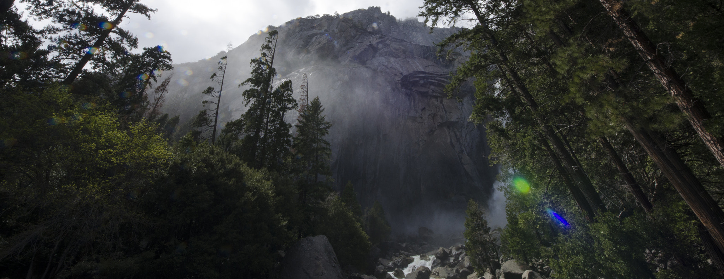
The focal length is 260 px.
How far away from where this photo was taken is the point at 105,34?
14.7 meters

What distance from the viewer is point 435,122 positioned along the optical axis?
57.0 meters

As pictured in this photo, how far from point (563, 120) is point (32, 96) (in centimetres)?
2054

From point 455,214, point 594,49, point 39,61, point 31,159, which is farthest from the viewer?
point 455,214

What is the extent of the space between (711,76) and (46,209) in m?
17.7

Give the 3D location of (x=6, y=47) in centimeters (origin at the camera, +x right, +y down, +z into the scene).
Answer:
(-1573, -404, 1136)

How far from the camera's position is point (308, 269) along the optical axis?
45.0 feet

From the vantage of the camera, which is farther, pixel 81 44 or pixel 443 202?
pixel 443 202

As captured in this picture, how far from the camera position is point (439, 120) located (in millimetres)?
56969

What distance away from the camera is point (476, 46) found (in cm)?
1155

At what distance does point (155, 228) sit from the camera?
9375 millimetres

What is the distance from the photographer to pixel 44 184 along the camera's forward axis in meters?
8.42

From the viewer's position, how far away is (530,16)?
333 inches

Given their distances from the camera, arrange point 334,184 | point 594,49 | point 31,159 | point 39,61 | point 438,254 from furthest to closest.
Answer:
point 334,184 > point 438,254 > point 39,61 > point 31,159 > point 594,49

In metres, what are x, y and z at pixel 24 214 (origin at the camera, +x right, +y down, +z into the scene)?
(-10.01, 2.21, 7.63)

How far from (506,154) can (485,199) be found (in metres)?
50.6

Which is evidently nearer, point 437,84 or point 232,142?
point 232,142

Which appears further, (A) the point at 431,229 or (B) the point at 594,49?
(A) the point at 431,229

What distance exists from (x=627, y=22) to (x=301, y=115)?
22.9 m

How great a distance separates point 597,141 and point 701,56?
6318mm

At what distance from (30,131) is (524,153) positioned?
18607 millimetres

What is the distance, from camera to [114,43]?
14820 millimetres

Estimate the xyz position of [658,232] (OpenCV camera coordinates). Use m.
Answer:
(10.89, 3.42, 9.43)
